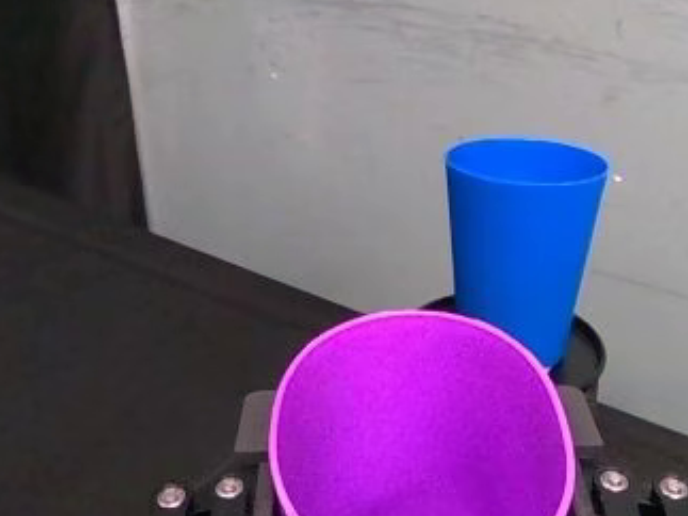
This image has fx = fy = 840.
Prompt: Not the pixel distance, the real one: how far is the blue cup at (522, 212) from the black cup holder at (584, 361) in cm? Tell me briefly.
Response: About 8.0 cm.

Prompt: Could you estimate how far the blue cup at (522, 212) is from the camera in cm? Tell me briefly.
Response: It's roughly 30.4 cm from the lens.

